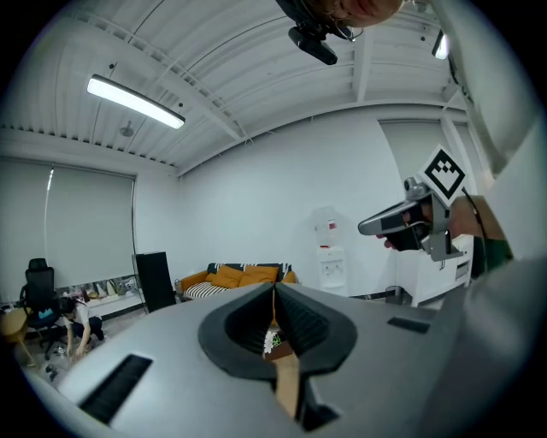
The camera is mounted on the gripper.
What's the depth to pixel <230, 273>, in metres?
2.0 m
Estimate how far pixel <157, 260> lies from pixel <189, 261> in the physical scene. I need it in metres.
1.6 m
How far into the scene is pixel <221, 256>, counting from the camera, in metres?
2.4 m
